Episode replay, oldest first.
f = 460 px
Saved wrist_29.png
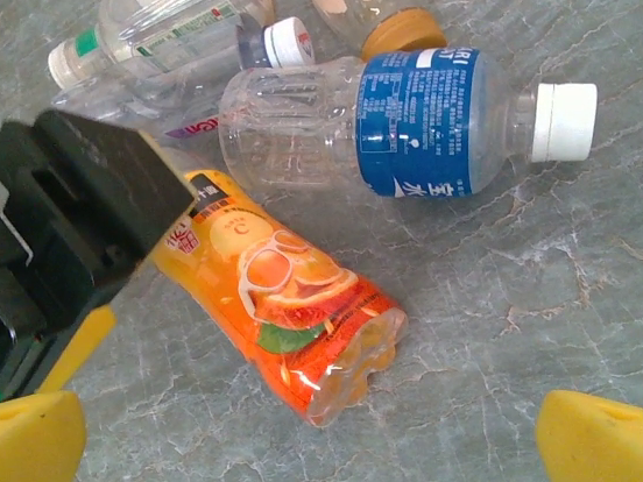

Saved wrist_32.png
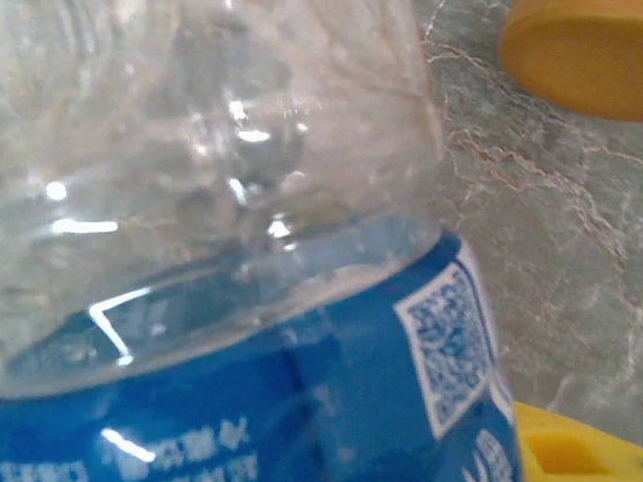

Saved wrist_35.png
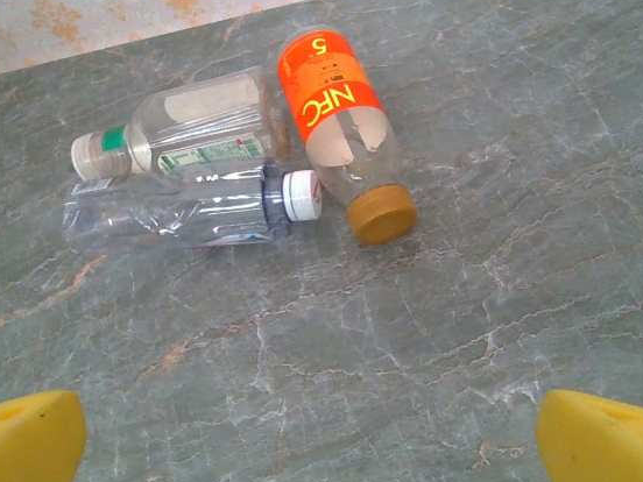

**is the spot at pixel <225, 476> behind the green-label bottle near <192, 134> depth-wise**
nope

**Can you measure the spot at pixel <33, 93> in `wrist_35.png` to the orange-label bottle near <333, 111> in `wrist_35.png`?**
15.2 in

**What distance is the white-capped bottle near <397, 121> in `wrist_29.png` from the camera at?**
7.1 in

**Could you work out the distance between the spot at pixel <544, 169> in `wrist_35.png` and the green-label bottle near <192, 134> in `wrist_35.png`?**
9.3 in

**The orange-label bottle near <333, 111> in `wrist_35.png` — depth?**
11.1 in

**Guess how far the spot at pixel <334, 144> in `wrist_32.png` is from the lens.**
4.1 in

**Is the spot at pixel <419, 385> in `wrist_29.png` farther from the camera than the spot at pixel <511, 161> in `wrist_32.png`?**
yep

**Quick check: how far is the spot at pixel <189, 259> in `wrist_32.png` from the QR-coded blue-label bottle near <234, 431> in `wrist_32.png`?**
2.4 in

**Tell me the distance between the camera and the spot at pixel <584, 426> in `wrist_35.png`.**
3.2 in

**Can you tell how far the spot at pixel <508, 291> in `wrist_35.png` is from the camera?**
10.4 in

